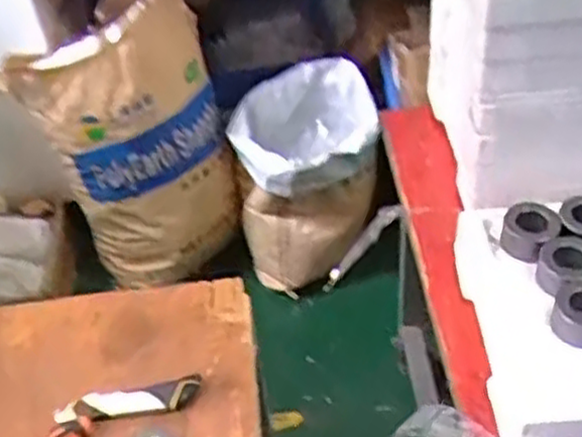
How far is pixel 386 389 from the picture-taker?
1.584 metres

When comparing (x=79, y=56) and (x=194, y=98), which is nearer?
(x=79, y=56)

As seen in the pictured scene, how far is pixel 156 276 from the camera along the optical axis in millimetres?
1764

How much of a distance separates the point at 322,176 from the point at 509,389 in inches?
33.80

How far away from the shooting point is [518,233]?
83.3 cm

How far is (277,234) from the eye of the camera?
170.7cm

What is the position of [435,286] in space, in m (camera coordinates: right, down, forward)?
(0.174, 0.082, 0.915)

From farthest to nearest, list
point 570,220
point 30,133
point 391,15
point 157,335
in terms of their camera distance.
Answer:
point 391,15 > point 30,133 > point 157,335 > point 570,220

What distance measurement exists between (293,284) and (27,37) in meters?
0.797

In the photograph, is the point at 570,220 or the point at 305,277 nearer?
the point at 570,220

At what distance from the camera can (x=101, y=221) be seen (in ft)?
5.457

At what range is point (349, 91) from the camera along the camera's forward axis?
1.766 meters

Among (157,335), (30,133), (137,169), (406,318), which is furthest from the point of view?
(30,133)

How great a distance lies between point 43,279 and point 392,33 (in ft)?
3.272

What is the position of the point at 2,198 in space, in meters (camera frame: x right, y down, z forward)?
(-0.697, -0.049, 1.823)

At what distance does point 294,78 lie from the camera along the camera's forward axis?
5.834 ft

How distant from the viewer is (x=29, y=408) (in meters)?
0.901

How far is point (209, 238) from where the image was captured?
5.843 feet

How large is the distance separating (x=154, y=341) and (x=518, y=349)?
0.428 meters

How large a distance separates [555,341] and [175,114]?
3.399ft

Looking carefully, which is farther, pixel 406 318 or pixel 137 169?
pixel 137 169

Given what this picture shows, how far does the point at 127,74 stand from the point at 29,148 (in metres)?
0.439

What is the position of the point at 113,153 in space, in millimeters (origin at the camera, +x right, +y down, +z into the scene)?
(-362, -132, 1545)
